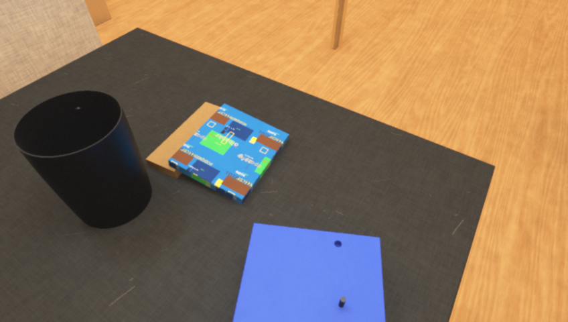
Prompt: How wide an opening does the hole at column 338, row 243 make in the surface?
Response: 0.7 cm.

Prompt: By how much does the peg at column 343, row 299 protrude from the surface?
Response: 1.2 cm.

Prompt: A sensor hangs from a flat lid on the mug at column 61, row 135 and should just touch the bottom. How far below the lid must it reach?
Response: 11.1 cm.

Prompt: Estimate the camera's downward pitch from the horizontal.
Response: 48 deg.

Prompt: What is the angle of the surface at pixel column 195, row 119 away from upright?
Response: 90 deg.

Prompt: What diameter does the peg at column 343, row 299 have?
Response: 0.4 cm.

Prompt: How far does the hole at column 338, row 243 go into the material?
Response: 0.7 cm.

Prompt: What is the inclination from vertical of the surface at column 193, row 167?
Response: 82 deg.

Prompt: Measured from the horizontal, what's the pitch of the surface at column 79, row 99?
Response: 90 deg.

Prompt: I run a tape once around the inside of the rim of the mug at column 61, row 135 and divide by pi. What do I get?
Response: 8.6 cm.

